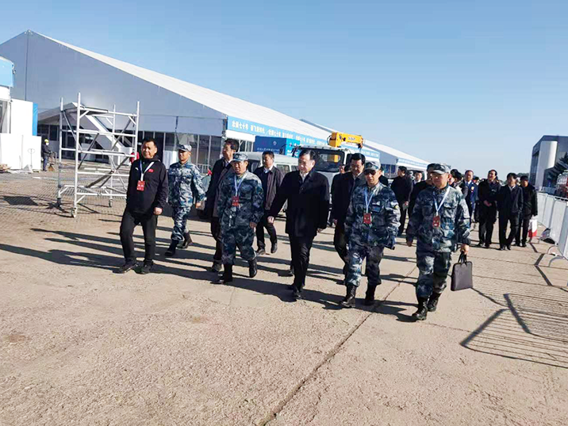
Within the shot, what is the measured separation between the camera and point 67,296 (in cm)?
504

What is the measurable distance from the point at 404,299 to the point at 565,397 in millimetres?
2643

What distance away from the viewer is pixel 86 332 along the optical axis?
13.4 ft

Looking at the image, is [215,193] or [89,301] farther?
[215,193]

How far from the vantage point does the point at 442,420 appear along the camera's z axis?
312 centimetres

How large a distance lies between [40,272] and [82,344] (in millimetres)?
2540

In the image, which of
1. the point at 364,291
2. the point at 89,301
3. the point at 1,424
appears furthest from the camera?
the point at 364,291

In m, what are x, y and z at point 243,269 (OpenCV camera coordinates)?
(-0.63, 0.88, 7.05)

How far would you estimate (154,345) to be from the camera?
12.9 ft

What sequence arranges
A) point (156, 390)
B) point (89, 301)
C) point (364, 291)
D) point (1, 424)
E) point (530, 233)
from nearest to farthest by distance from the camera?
point (1, 424) < point (156, 390) < point (89, 301) < point (364, 291) < point (530, 233)

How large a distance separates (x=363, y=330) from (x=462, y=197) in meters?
1.95

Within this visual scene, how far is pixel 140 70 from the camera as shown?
3666 cm

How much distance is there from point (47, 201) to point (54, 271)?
739 cm

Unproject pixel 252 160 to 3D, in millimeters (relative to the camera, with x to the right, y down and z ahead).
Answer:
(-905, -1512, 12949)

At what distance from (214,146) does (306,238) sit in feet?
73.5

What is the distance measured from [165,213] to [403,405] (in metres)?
10.3

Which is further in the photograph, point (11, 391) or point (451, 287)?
point (451, 287)

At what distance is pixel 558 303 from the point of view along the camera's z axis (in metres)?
6.47

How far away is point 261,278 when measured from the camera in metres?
6.60

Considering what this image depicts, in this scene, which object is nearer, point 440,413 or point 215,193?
point 440,413

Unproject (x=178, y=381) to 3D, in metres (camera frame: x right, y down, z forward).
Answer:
(-0.78, 1.24, 3.34)

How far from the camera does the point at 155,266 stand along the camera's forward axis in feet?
22.2

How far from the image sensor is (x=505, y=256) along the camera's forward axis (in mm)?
10523
